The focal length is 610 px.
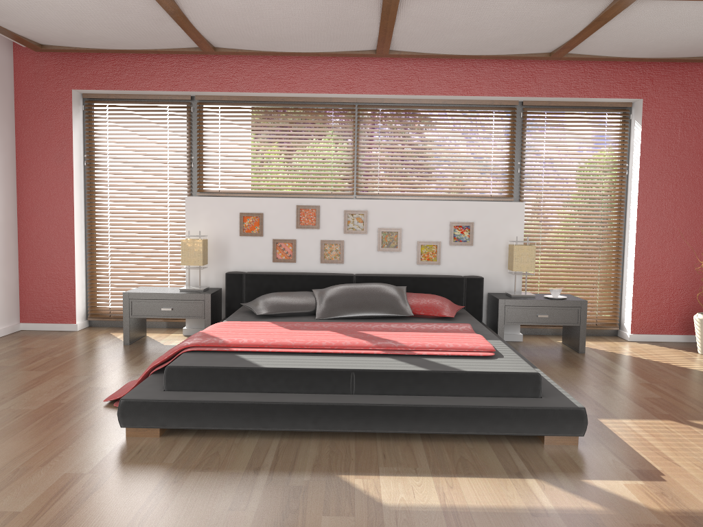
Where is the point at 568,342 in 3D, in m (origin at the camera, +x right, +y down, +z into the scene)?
(1.81, 0.66, 5.08)

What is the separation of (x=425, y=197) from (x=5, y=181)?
3600 mm

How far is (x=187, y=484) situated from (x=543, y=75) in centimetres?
440

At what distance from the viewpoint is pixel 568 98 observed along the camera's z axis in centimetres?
525

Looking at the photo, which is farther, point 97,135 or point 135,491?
point 97,135

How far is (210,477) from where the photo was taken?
2440 millimetres

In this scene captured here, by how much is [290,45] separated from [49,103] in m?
2.26

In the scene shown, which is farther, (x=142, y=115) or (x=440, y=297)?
(x=142, y=115)

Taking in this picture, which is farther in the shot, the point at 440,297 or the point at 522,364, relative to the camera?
the point at 440,297

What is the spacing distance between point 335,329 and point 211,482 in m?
1.61

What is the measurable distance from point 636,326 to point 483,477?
138 inches

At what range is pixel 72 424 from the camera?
3.03 metres

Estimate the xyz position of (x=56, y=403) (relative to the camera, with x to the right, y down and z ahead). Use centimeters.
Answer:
(-163, 77, 336)

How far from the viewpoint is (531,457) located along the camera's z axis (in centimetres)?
271

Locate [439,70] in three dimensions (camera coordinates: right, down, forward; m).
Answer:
(0.75, -1.65, 5.21)

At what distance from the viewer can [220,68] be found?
5.22 metres

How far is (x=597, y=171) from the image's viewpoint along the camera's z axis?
5498mm

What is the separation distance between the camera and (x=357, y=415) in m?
2.83

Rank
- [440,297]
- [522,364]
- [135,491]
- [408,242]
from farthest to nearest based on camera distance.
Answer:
[408,242], [440,297], [522,364], [135,491]

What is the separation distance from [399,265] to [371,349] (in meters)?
1.99

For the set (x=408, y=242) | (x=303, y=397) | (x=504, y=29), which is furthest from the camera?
(x=408, y=242)

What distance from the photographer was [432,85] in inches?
205

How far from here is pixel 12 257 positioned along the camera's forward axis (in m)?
5.25
